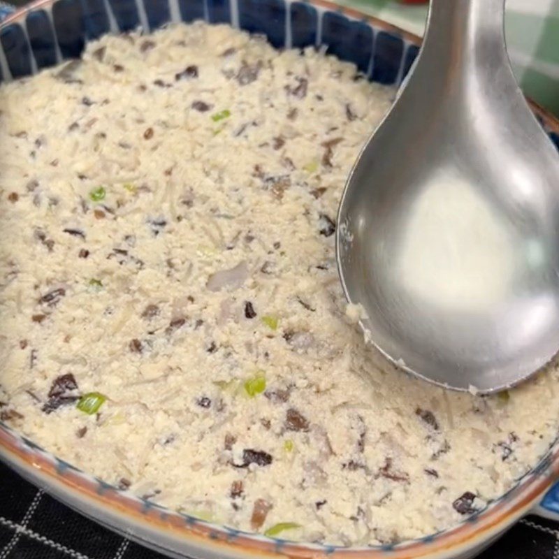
> distance camera the chopped green onion at (x=280, y=528)
I need it in meters. Leave out the unit.
0.418
> distance camera the surface at (x=499, y=314)
I need it in meters. Leave out the unit.
0.453
> distance camera the surface at (x=45, y=146)
I need it in meters. Leave out the unit.
0.514
> distance camera the surface at (x=56, y=6)
I need it in meters. Leave out the unit.
0.524
> distance camera the surface at (x=205, y=437)
I need it in meters. Leave out the unit.
0.437
